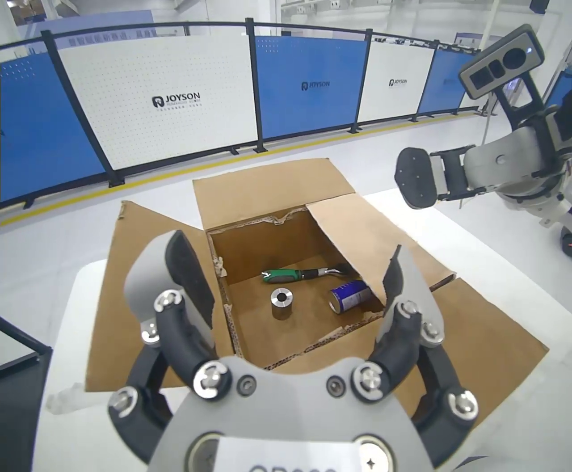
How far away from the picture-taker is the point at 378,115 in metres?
3.079

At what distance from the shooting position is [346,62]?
7.803 feet

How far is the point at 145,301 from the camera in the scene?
0.078 m

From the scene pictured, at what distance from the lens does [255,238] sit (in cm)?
40.5

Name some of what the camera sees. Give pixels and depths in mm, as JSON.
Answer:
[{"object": "short metal cylinder", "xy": [281, 305], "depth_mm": 365}, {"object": "blue can", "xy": [351, 298], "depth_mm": 387}]

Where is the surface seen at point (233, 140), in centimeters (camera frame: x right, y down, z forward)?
(-64.0, -105.3, 231.6)

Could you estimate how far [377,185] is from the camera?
195.3cm

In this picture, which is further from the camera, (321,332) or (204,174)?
(204,174)

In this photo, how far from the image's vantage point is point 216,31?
1685 millimetres

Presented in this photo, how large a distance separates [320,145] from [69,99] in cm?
237.5

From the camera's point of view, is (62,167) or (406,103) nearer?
(62,167)

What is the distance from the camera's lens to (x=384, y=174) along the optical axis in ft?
6.950

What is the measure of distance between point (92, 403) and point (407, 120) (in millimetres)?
4445

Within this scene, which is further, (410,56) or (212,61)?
(410,56)

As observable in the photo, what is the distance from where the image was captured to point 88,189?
1876 mm

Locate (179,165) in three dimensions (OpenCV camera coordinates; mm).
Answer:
(-1189, -750, 2217)

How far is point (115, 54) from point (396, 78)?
3.198 meters

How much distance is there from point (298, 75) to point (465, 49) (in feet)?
9.751
